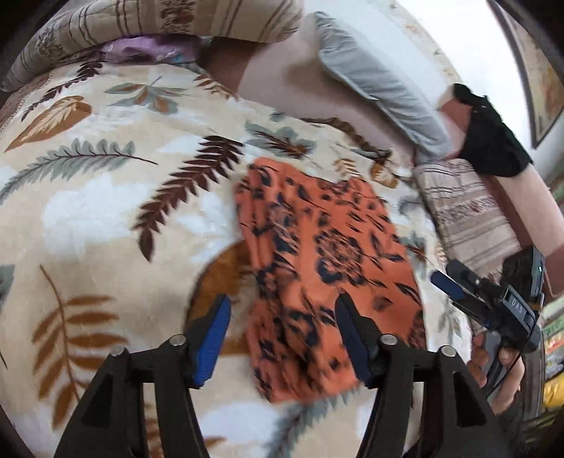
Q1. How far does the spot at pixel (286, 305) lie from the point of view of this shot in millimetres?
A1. 147

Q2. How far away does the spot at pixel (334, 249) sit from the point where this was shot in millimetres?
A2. 211

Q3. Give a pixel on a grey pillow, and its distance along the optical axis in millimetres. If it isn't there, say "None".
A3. (381, 92), 398 millimetres

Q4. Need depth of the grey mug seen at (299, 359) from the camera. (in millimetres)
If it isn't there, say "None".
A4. None

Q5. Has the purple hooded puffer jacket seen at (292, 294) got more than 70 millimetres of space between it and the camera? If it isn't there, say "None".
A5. None

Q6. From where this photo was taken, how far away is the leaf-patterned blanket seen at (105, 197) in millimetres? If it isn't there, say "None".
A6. 161

